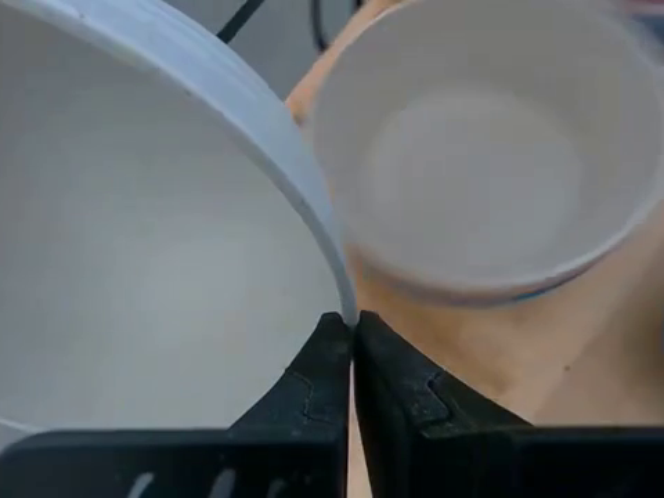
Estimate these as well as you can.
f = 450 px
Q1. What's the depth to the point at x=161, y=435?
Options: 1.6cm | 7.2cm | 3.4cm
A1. 3.4cm

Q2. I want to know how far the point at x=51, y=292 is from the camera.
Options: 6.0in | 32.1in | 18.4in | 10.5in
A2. 6.0in

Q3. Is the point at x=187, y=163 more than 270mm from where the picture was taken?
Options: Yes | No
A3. No

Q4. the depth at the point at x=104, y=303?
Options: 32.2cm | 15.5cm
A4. 15.5cm

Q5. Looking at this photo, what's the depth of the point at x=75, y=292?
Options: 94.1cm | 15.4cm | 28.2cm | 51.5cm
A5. 15.4cm

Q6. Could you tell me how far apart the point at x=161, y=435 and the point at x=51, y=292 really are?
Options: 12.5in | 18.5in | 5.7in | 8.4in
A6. 5.7in

